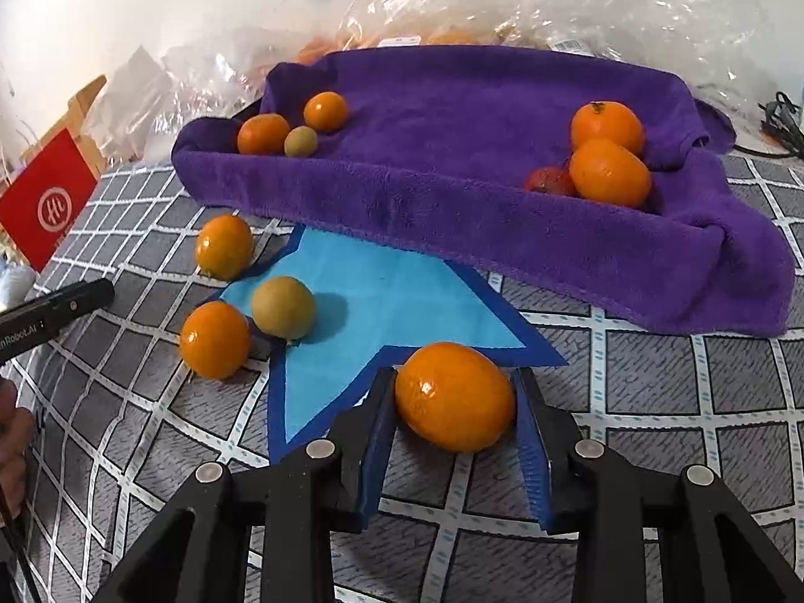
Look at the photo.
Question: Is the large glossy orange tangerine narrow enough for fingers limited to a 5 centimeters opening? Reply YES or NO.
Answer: YES

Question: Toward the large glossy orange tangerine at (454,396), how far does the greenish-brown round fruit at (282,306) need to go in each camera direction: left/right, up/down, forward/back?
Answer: 6.6 centimeters right, then 2.2 centimeters down, then 3.5 centimeters back

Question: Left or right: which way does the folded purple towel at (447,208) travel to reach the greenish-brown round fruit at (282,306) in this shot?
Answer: left

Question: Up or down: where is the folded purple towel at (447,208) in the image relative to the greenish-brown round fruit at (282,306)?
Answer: up

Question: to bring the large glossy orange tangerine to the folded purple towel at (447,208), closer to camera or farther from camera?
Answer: farther

